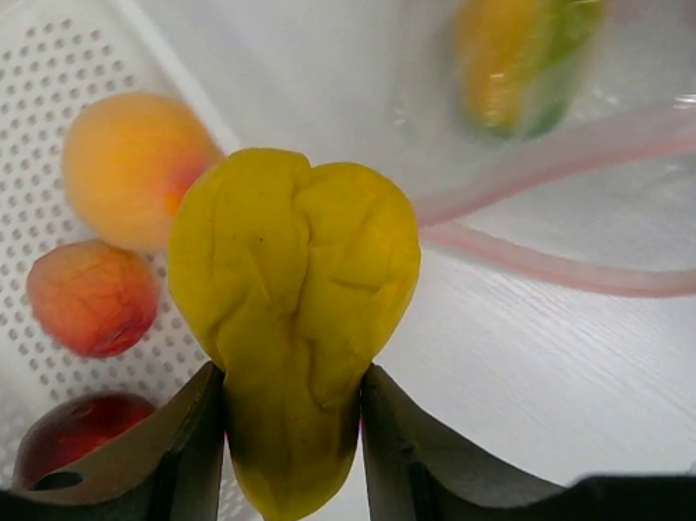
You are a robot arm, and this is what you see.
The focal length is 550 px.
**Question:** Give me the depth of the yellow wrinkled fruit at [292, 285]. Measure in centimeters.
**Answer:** Approximately 11.6cm.

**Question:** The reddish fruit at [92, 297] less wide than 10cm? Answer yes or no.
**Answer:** Yes.

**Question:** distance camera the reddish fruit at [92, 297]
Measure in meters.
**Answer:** Approximately 0.274m.

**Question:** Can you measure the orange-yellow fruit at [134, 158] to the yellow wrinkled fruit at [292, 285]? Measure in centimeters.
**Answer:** Approximately 15.8cm.

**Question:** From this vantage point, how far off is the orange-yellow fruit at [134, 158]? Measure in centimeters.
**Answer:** Approximately 24.3cm.

